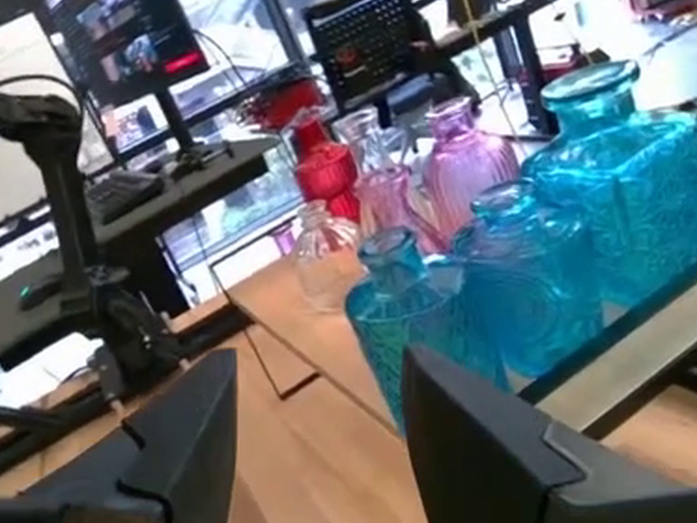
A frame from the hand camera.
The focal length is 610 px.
Given the gripper's current pointing direction, how far ahead of the fingertips is the blue vase located at (404, 305) (m)? Answer: around 0.163 m
Which side of the fingers is the blue vase located at (404, 305) on, and how far over (m)? Answer: 0.054 m to the right
How far in the gripper's pointing direction does the small teal vase located at (524, 247) lie beyond the fingertips (m)? Answer: around 0.174 m
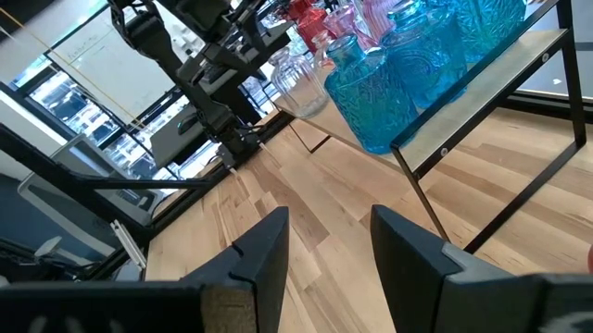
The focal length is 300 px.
Given the gripper's current pointing direction, how far ahead of the fingertips is the small teal vase located at (422, 46) (m)? Answer: around 0.171 m
Which side of the fingers is the pink vase located at (338, 21) on, and how far over (m)? Answer: 0.026 m to the right
How far in the gripper's pointing direction does the smaller teal vase located at (372, 98) lie beyond the fingertips (m)? Answer: around 0.165 m
